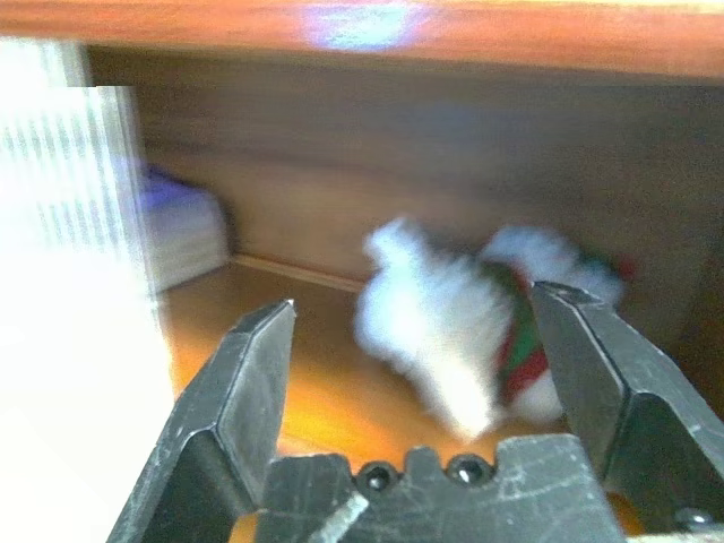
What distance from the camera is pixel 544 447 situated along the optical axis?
0.068 m

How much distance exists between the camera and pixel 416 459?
0.073 meters

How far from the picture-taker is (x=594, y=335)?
0.085 metres

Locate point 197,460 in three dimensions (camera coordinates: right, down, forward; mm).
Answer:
(-26, 31, 72)

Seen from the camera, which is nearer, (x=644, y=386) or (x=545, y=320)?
(x=644, y=386)

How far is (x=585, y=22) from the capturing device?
10.3 centimetres

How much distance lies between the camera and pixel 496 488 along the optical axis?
0.065 metres

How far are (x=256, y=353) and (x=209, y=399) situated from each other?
0.055ft

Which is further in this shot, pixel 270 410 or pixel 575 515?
pixel 270 410

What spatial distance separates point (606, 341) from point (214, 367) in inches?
2.91

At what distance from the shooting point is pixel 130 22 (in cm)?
14.3

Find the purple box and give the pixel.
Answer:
[182,221]

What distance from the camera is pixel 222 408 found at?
0.076 metres

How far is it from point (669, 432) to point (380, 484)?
0.149ft

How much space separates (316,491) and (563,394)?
2.33 inches

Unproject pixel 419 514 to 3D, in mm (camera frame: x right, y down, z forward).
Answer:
(9, 34, 63)

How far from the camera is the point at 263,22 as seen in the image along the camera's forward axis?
12.9 cm

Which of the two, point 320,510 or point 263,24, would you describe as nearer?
point 320,510
